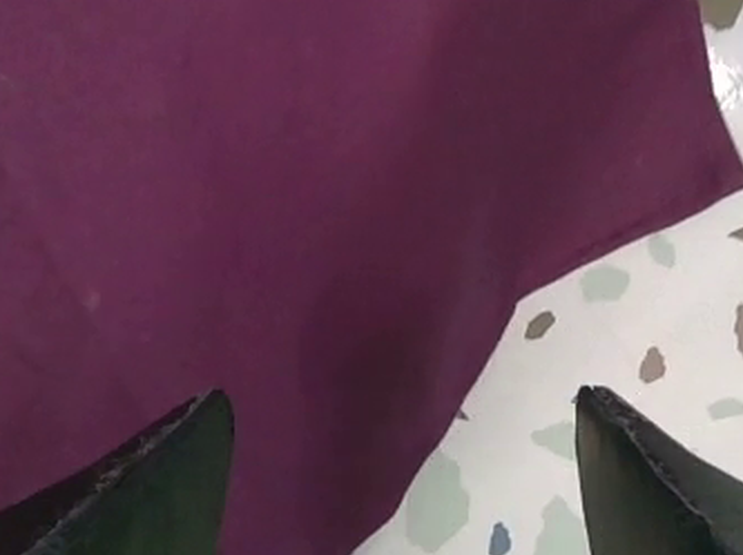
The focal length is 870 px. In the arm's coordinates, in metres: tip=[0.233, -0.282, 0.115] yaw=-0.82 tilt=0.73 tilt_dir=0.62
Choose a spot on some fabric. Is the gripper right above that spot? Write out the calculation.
Fabric: pixel (184, 56)
Where the gripper would land: (388, 332)
Offset right in the image ~ -0.042 m
Offset up in the image ~ 0.062 m
Image right, in the arm's axes = (cos(yaw), sin(yaw)) = (cos(-0.82), sin(-0.82)) = (0.682, -0.731)
Image up, in the arm's axes = (-sin(yaw), cos(yaw)) = (0.731, 0.682)
Move = offset right * image right + offset up * image up = -0.042 * (0.682, -0.731) + 0.062 * (0.731, 0.682) = (0.017, 0.073) m
New position = tip + move = (0.233, -0.282) + (0.017, 0.073) = (0.250, -0.209) m
Distance to move = sqrt(0.017**2 + 0.073**2) = 0.075 m
Lined up (within 0.02 m)? 0.075 >= 0.02, so no
